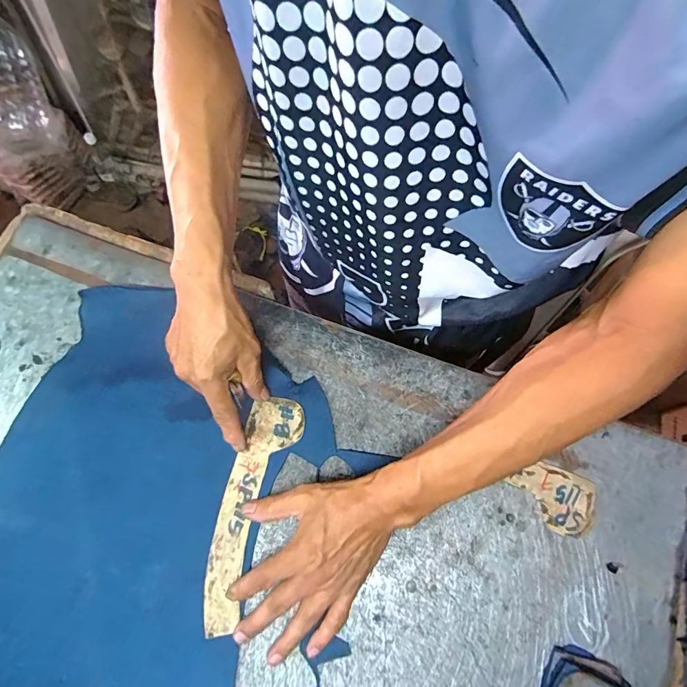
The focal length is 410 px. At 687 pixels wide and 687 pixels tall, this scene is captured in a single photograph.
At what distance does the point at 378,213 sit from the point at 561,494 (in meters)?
0.32

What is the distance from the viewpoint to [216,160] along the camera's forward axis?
0.34 meters

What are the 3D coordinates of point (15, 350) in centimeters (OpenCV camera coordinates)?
(-34.6, 0.7, 42.8)

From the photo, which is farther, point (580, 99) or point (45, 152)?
point (45, 152)

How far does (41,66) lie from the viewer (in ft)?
4.42

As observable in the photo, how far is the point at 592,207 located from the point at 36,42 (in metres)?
1.79

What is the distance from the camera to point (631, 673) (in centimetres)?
34.2

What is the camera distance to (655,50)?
143 mm

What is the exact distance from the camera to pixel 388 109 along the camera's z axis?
0.22 metres

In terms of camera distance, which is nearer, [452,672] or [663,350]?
[663,350]

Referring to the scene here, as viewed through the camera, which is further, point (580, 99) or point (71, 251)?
point (71, 251)

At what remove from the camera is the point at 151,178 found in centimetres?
157.8

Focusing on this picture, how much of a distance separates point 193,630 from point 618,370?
400 millimetres

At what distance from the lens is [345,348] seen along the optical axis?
0.44 metres

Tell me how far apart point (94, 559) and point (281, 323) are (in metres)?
0.28

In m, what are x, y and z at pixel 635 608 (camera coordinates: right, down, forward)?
(0.258, 0.234, 0.359)

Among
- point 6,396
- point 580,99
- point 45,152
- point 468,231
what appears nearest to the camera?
point 580,99

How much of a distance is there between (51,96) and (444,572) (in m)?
1.83

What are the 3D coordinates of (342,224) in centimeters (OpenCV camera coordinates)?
(-0.1, -9.9, 33.7)

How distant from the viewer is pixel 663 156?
0.17m

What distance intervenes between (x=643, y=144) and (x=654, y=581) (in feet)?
1.28

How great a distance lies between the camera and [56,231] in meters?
0.46

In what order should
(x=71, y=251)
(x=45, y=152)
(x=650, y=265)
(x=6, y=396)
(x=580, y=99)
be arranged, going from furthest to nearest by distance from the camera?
(x=45, y=152)
(x=71, y=251)
(x=6, y=396)
(x=650, y=265)
(x=580, y=99)
